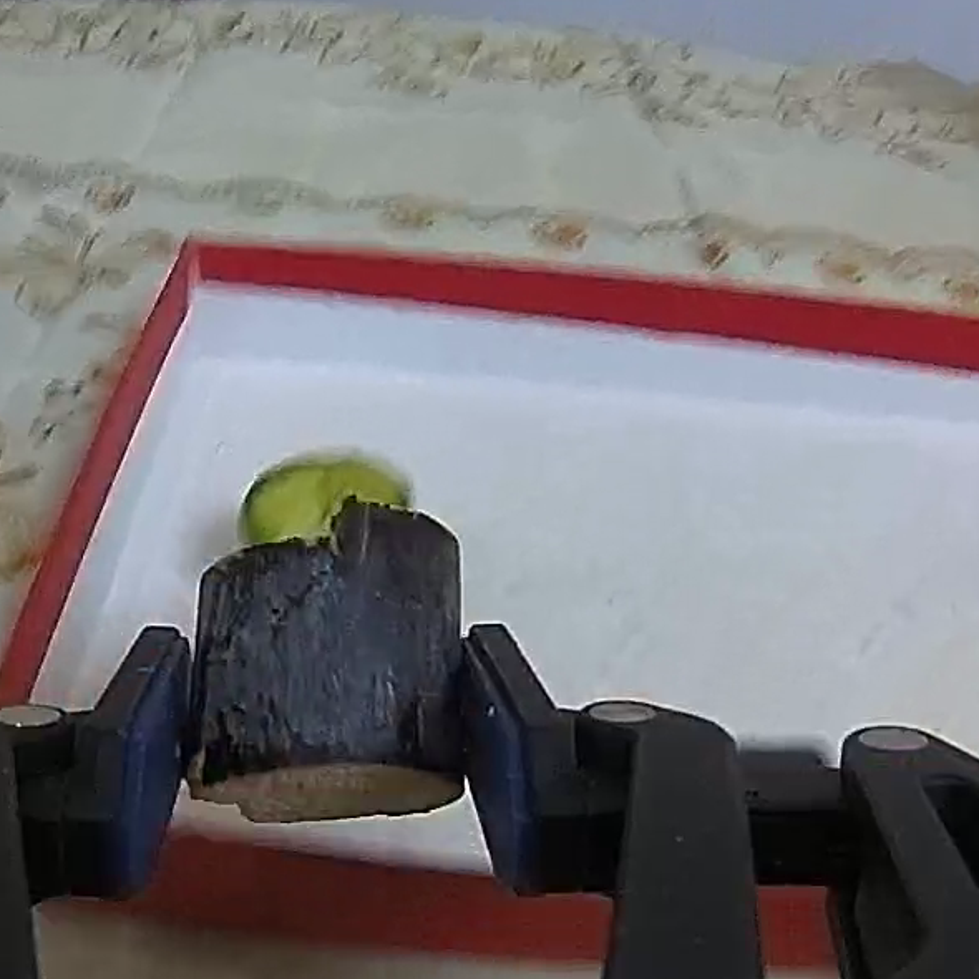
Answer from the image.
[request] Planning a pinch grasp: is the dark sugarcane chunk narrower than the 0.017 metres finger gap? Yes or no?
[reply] No
